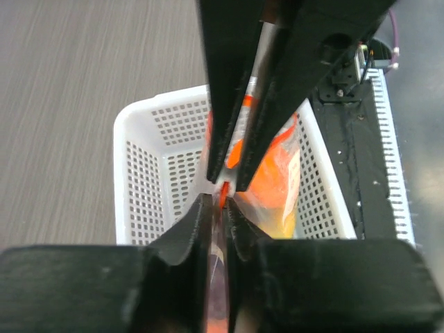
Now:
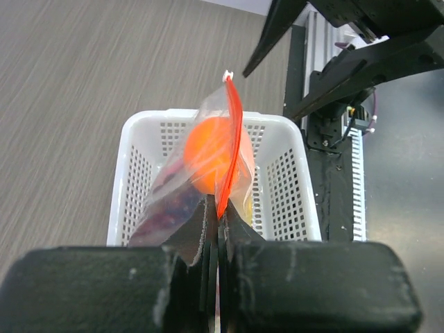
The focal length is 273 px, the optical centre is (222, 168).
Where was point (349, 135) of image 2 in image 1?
[368, 78]
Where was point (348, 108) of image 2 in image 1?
[362, 48]
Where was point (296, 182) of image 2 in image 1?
[307, 142]
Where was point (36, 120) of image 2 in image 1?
[44, 137]
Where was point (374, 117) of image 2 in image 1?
[396, 50]
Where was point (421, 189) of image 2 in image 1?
out of view
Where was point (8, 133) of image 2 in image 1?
[23, 155]
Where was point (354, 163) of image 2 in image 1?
[378, 108]
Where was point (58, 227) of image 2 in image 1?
[82, 235]
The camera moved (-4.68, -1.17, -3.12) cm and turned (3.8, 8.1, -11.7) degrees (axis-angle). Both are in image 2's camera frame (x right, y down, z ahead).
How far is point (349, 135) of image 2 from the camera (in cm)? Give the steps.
Same point in image 1: (368, 78)
Lens distortion: small
With the camera's turn undone = (368, 78) rotated by (-3.8, -8.1, 11.7) degrees = (332, 128)
Parallax in x = 332 - 349 = -17 px
Pixels from centre = 332 - 222 = 110 px
Depth = (focal length * move right - pixels from centre * move ahead) / parallax = (273 * (-4.68) - 110 * (-3.12)) / (-17) = (-1277.64 - (-343.2)) / (-17) = -934.44 / (-17) = 55.0 cm
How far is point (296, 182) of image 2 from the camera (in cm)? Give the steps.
Same point in image 1: (307, 142)
Lens distortion: small
With the camera's turn undone = (307, 142) rotated by (-3.8, -8.1, 11.7) degrees = (268, 174)
Parallax in x = 268 - 296 = -28 px
Pixels from centre = 268 - 222 = 46 px
Depth = (focal length * move right - pixels from centre * move ahead) / parallax = (273 * (-4.68) - 46 * (-3.12)) / (-28) = (-1277.64 - (-143.52)) / (-28) = -1134.12 / (-28) = 40.5 cm
